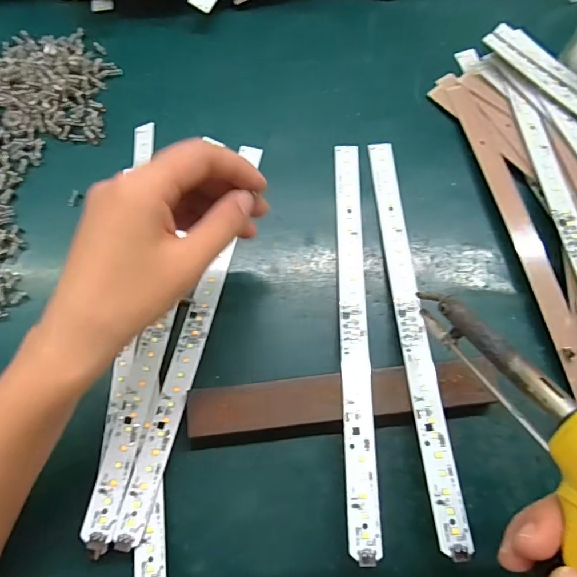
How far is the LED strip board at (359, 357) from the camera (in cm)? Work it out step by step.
Opposite edges: (341, 145), (367, 567)
Physical size ≈ 28.1 cm
Size in pixels = √((367 − 341)² + (567 − 145)²) = 423 px
Focal length ≈ 460 px
Distance from the camera = focal length × physical size / size in pixels = 460 × 28.1 / 423 = 30.6 cm
